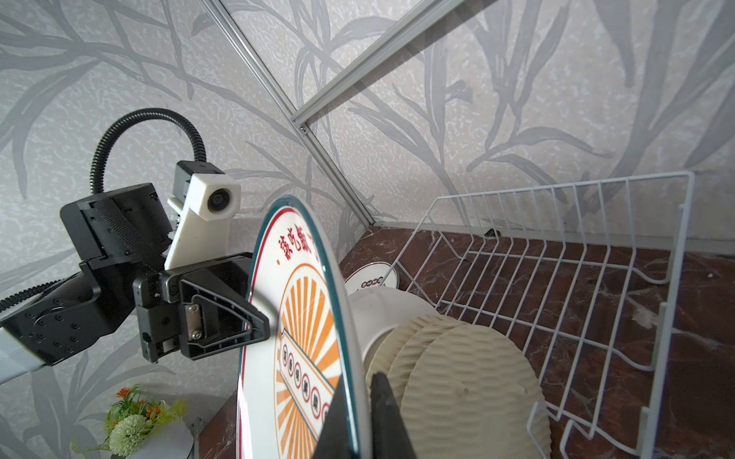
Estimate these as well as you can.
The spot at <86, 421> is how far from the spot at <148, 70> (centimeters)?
78.2 centimeters
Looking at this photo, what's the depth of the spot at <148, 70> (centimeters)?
62.8 centimeters
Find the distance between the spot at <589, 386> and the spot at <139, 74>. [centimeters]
99.0 centimeters
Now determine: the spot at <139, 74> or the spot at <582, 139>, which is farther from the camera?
The spot at <139, 74>
